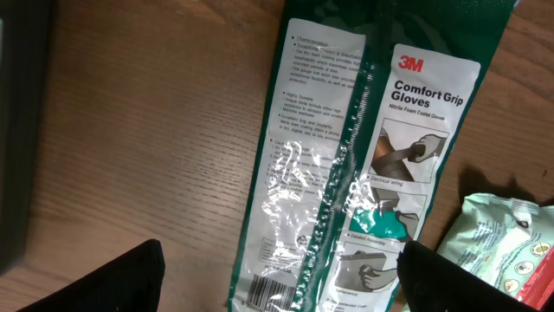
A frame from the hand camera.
A robot computes the horizontal offset from the package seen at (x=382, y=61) to the barcode in image pixels, with x increasing rightward. Is that offset negative or positive?
Negative.
After rotating the frame by 180°, which direction from the package, right or left, would you look to find the barcode?
Right.
